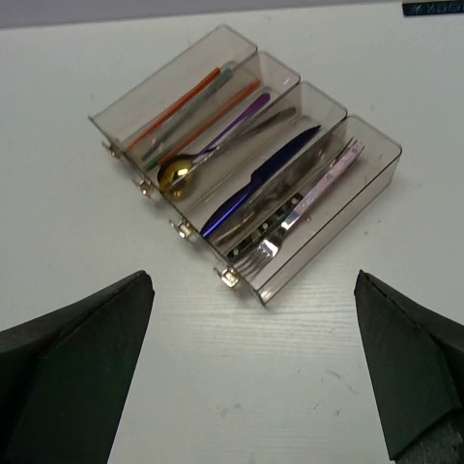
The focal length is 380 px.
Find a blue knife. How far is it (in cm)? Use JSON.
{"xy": [267, 169], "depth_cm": 48.8}
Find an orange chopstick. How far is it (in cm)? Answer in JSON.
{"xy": [216, 72], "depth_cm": 56.7}
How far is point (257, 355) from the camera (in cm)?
40.2
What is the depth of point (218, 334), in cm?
41.6
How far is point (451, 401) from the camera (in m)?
0.071
